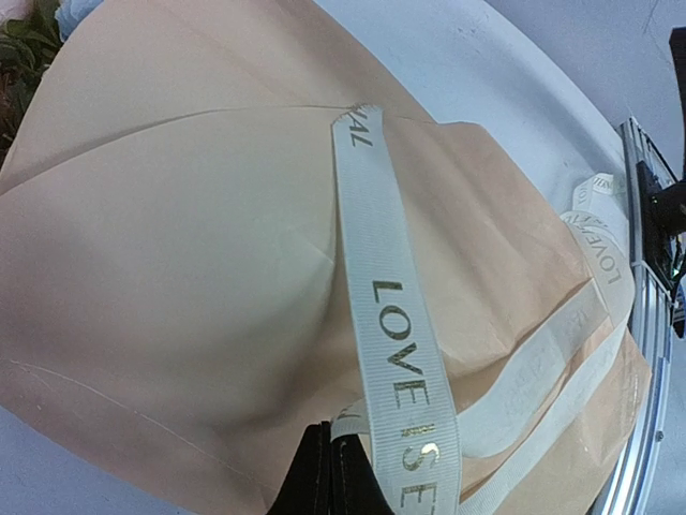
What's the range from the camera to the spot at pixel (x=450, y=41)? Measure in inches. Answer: That's 12.4 in.
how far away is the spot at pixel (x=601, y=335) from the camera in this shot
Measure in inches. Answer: About 6.1 in.
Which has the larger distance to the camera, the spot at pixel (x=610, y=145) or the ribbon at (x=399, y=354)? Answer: The spot at pixel (x=610, y=145), I'd say.
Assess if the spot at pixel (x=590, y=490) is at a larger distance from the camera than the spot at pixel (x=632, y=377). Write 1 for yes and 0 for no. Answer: 0
